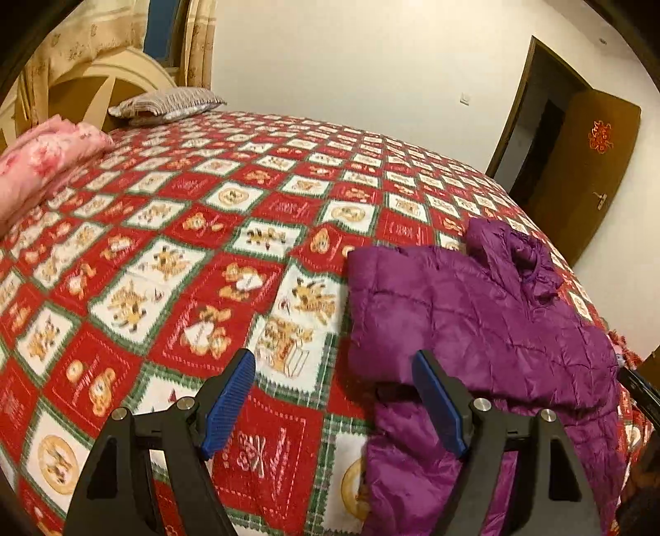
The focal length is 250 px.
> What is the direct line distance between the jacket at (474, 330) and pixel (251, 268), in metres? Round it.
Looks like 0.24 metres.
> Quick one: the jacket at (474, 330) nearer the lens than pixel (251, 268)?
Yes
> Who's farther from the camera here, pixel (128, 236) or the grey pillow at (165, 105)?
I'd go with the grey pillow at (165, 105).
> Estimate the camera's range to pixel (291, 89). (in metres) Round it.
It's roughly 1.50 metres from the lens.
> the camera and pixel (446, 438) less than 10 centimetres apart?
Yes
